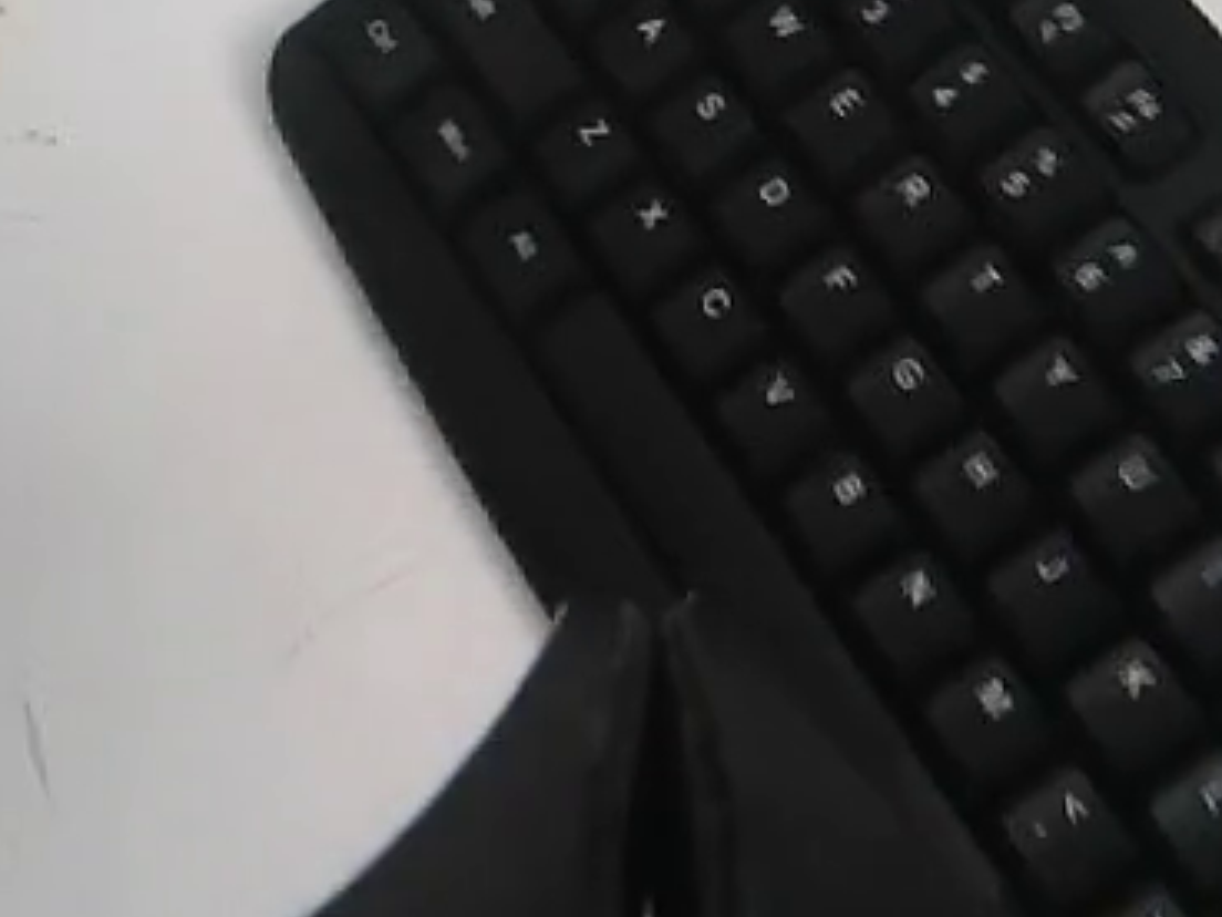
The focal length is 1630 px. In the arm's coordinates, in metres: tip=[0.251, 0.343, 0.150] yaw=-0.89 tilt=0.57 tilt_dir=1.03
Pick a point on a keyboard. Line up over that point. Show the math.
Keyboard: pixel (845, 264)
Where the gripper would land: (817, 722)
Error right in the image: about 0.005 m
Error up in the image: about 0.073 m
Image right, in the arm's axes = (cos(yaw), sin(yaw)) = (cos(-0.89), sin(-0.89)) = (0.629, -0.777)
Image up, in the arm's axes = (-sin(yaw), cos(yaw)) = (0.777, 0.629)
Move = error right * image right + error up * image up = 0.005 * (0.629, -0.777) + 0.073 * (0.777, 0.629) = (0.060, 0.042) m
New position = tip + move = (0.251, 0.343) + (0.060, 0.042) = (0.311, 0.385) m
Distance to move = sqrt(0.060^2 + 0.042^2) = 0.073 m
Lined up to begin with (within 0.02 m)? 0.073 >= 0.02, so no
